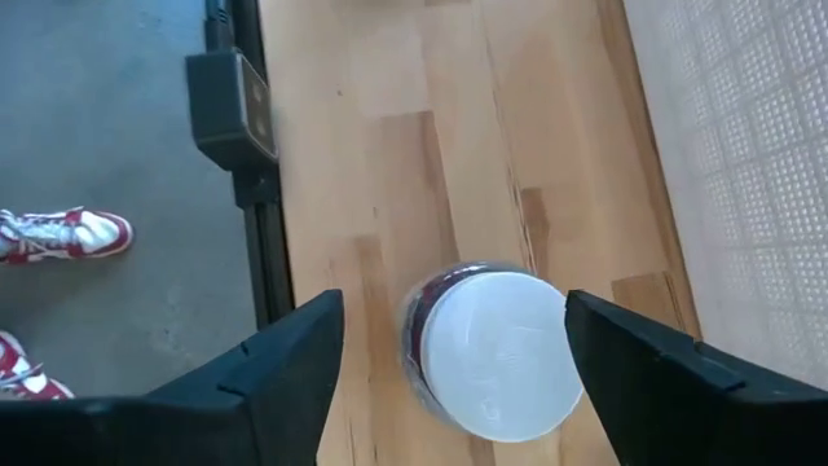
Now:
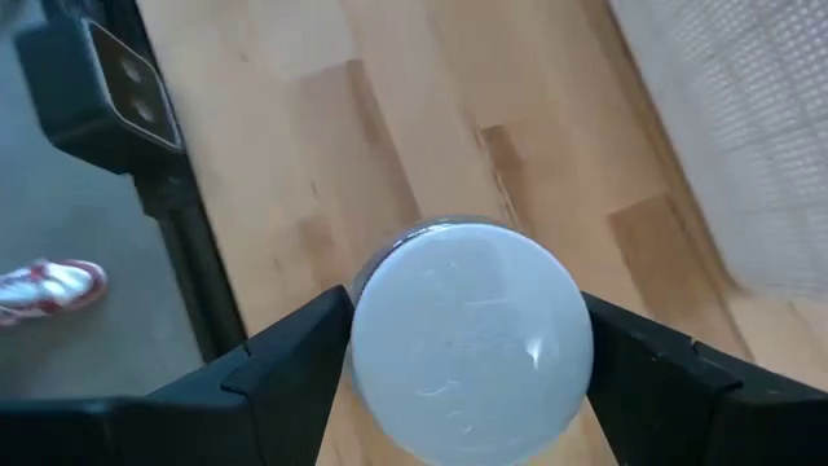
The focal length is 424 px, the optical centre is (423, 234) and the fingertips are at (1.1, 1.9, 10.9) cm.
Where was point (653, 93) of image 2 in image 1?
[669, 185]
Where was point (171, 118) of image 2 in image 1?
[274, 133]
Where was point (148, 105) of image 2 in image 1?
[263, 122]
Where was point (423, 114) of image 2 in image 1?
[475, 167]
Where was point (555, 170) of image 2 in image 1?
[575, 234]
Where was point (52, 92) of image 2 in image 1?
[205, 105]
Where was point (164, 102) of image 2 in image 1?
[271, 120]
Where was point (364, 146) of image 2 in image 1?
[421, 185]
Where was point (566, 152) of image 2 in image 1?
[587, 221]
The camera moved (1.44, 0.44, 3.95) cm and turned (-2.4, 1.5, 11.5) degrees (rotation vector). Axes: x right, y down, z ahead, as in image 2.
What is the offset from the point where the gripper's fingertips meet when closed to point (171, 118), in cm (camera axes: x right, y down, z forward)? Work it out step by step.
Same point in image 1: (274, 133)
Lens distortion: small
Without the rotation = (274, 133) rotated by (2.4, -1.5, -11.5) degrees = (241, 147)
Disparity in x = 241 - 171 = 70 px
Pixels from centre = 241 - 423 = -182 px
Depth = (focal length × move right - pixels from centre × move ahead) / disparity = (424 × 1.44 - (-182) × 3.95) / 70 = (610.56 - (-718.9)) / 70 = 1329.46 / 70 = 19.0 cm
Right of the camera ≈ -11.5 cm
Down from the camera ≈ -5.3 cm
Offset = (right, down, depth) - fingertips = (-11.5, -5.3, 19.0) - (1.1, 1.9, 10.9) = (-12.6, -7.2, 8.1) cm
Would the fingertips close on that exact spot? no
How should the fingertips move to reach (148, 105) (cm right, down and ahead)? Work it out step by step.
Same point in image 1: (263, 122)
Lens distortion: small
Without the rotation = (263, 122) rotated by (2.4, -1.5, -11.5) degrees = (227, 138)
Disparity in x = 227 - 148 = 79 px
Pixels from centre = 227 - 423 = -196 px
Depth = (focal length × move right - pixels from centre × move ahead) / disparity = (424 × 1.44 - (-196) × 3.95) / 79 = (610.56 - (-774.2)) / 79 = 1384.76 / 79 = 17.5 cm
Right of the camera ≈ -11.6 cm
Down from the camera ≈ -5.4 cm
Offset = (right, down, depth) - fingertips = (-11.6, -5.4, 17.5) - (1.1, 1.9, 10.9) = (-12.7, -7.3, 6.6) cm
Would the fingertips close on that exact spot? no
